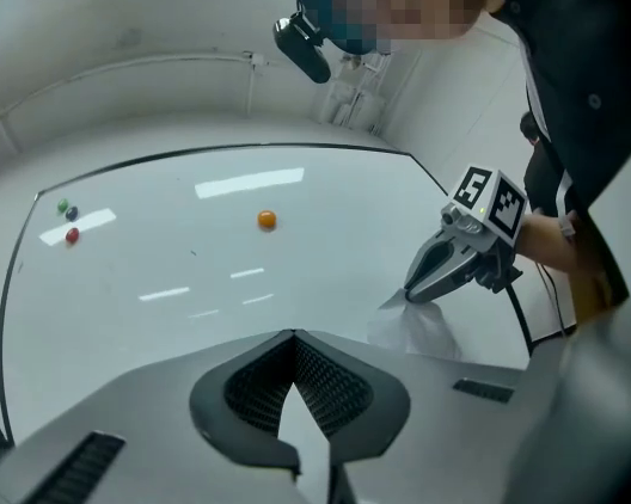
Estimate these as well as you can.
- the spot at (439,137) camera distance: 1.600 m
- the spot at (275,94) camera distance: 1.291 m
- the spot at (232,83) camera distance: 1.023 m
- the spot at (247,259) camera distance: 0.226 m
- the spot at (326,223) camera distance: 0.295 m
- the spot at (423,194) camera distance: 0.452 m
